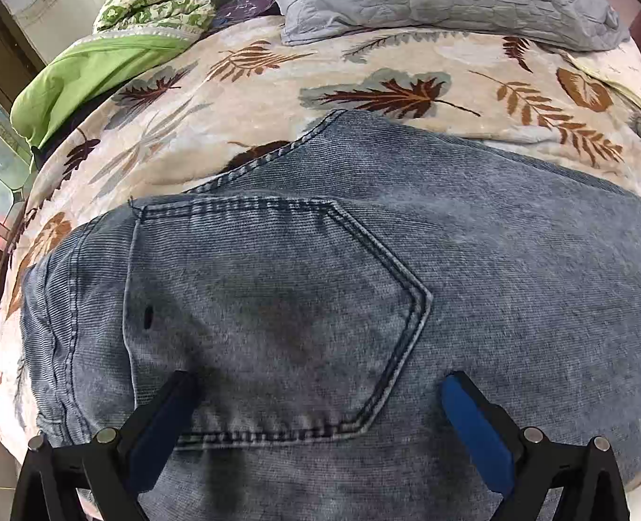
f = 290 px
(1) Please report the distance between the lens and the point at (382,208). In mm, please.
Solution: 132 mm
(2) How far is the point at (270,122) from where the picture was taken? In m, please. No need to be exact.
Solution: 0.22 m
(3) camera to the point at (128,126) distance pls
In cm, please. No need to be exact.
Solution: 32 cm
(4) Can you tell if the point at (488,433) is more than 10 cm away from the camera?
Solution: no
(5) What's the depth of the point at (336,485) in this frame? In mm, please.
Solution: 83 mm
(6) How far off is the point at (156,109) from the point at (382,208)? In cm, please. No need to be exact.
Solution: 37 cm
